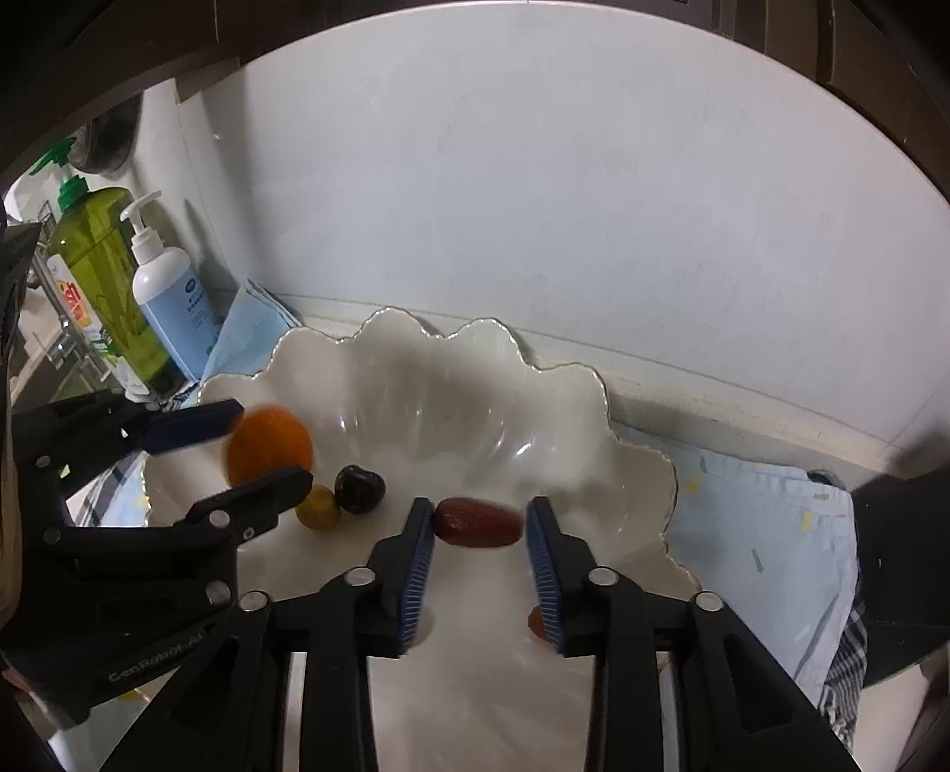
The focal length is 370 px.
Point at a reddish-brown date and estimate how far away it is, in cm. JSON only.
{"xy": [478, 521], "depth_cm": 11.3}
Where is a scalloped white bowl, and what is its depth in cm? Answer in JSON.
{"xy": [594, 392], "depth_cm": 17.7}
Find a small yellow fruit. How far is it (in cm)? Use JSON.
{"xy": [318, 506], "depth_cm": 18.1}
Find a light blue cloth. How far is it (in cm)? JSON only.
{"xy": [766, 523], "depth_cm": 17.5}
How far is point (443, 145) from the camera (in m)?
0.139
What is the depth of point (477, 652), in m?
0.151
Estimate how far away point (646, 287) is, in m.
0.168
